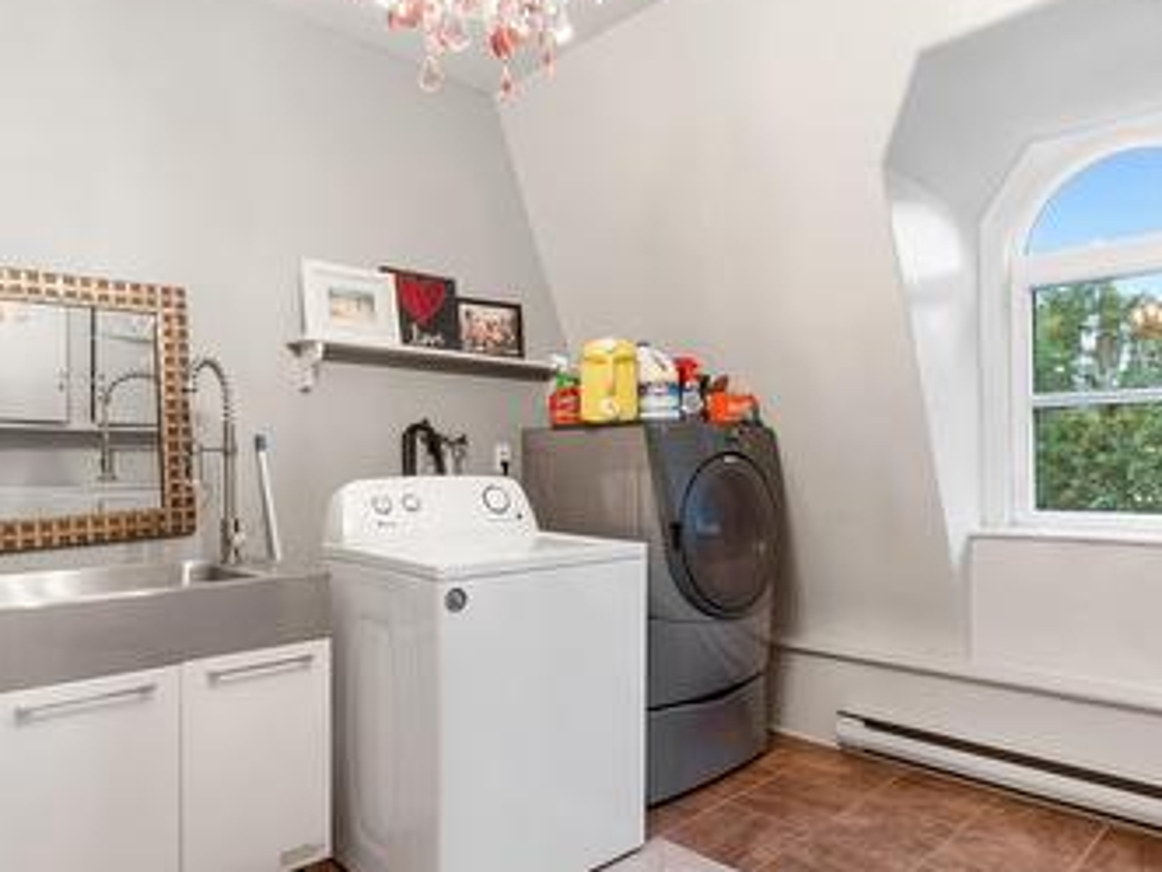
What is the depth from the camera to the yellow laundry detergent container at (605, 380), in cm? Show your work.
Edges: (607, 337), (607, 423)
True size parallel to the image plane ≈ 27.7 cm
Apparent size = 423 − 337 = 86 px
Focal length ≈ 810 px
Distance = focal length × true size ÷ apparent size = 810 × 27.7 ÷ 86 = 260.9 cm
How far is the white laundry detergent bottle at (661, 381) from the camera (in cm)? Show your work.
Edges: (654, 347), (658, 419)
True size parallel to the image plane ≈ 23.4 cm
Apparent size = √((658 − 654)² + (419 − 347)²) = 72 px
Distance = focal length × true size ÷ apparent size = 810 × 23.4 ÷ 72 = 263.2 cm
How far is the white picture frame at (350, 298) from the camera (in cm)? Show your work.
Edges: (301, 302), (396, 302)
True size parallel to the image plane ≈ 31.6 cm
Apparent size = 396 − 301 = 95 px
Distance = focal length × true size ÷ apparent size = 810 × 31.6 ÷ 95 = 269.4 cm
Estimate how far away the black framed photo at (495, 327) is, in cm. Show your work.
Edges: (458, 327), (524, 327)
True size parallel to the image plane ≈ 25.3 cm
Apparent size = 524 − 458 = 66 px
Distance = focal length × true size ÷ apparent size = 810 × 25.3 ÷ 66 = 310.5 cm
